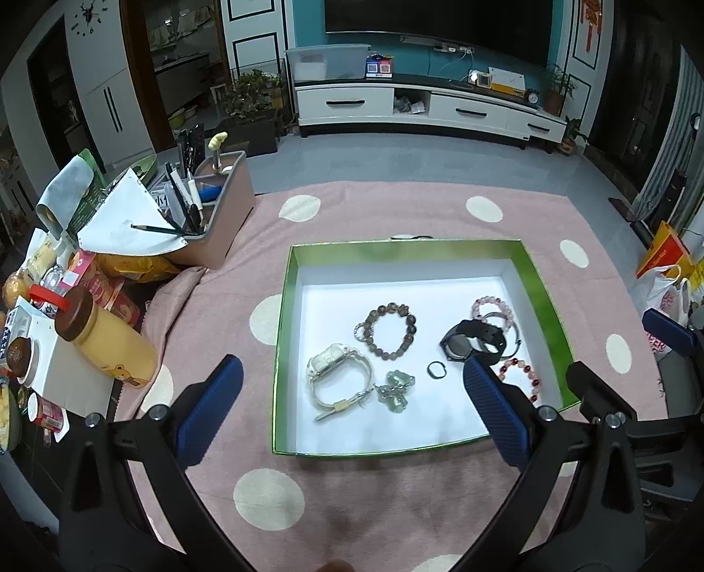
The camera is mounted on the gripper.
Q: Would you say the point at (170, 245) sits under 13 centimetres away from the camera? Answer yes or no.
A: no
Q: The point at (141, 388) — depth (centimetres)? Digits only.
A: 23.8
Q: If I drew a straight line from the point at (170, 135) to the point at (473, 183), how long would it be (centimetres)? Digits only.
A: 263.5
